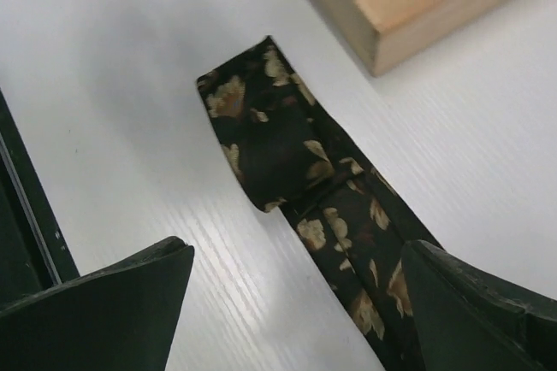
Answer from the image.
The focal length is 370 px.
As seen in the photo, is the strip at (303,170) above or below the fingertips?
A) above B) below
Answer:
A
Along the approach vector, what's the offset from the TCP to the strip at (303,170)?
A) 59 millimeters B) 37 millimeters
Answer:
A
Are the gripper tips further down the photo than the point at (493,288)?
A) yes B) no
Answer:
B
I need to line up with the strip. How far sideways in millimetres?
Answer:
right: 3 millimeters
